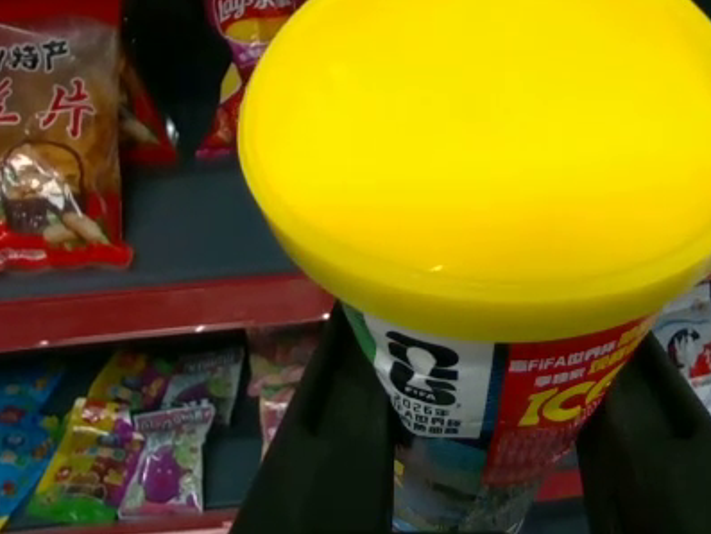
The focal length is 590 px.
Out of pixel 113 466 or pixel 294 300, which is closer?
pixel 294 300

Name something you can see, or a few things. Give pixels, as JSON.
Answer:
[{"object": "chip can", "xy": [498, 147]}]

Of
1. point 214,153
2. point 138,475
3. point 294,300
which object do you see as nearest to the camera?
point 294,300

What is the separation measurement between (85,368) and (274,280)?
23.89 inches

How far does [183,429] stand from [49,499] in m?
0.177

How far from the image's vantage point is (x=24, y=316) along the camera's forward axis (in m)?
0.470

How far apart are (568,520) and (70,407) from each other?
0.888 m

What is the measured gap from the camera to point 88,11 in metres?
0.529

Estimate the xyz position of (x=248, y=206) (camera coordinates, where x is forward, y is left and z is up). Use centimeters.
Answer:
(52.5, 9.1, 5.1)

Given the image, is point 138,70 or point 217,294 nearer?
point 217,294

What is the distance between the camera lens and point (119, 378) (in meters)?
0.904

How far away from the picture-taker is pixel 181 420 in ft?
2.688

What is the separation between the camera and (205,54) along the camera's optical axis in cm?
63.5

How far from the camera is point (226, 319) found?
45.9cm

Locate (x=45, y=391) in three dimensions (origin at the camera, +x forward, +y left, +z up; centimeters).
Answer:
(90.3, 44.6, -18.3)

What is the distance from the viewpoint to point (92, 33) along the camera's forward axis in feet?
1.722

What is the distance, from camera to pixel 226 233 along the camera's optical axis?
50.0cm

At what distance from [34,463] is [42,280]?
1.540 ft
